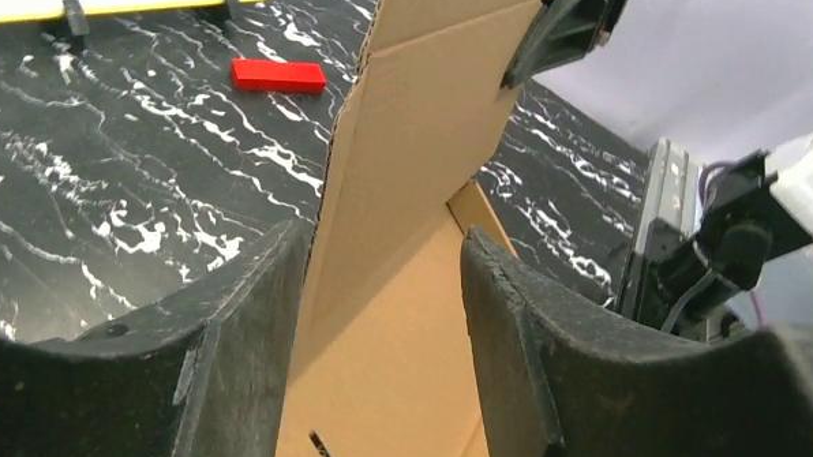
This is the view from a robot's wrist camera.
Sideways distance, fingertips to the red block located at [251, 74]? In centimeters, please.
12.2 to the left

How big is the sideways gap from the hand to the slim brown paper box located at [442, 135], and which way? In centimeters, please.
3.0 to the right

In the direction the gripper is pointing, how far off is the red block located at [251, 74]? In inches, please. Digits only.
11.7

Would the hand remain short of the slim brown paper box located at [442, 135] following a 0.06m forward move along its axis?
yes

